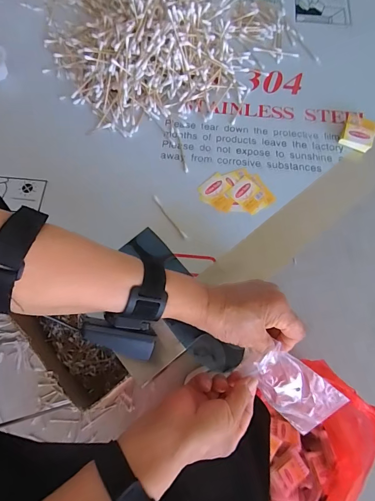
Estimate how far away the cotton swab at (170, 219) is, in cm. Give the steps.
Edge pixels: (152, 196), (186, 239)
Physical size ~ 7.1 cm
Size in pixels = sqrt((186 - 152)**2 + (239 - 196)**2) = 55 px
Focal length ~ 330 px
Distance from the camera = focal length * physical size / size in pixels = 330 * 7.1 / 55 = 42.6 cm
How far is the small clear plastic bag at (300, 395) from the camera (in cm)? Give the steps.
Edge pixels: (246, 350), (323, 422)
Physical size ~ 11.4 cm
Size in pixels = sqrt((323 - 246)**2 + (422 - 350)**2) = 105 px
Distance from the camera = focal length * physical size / size in pixels = 330 * 11.4 / 105 = 35.8 cm
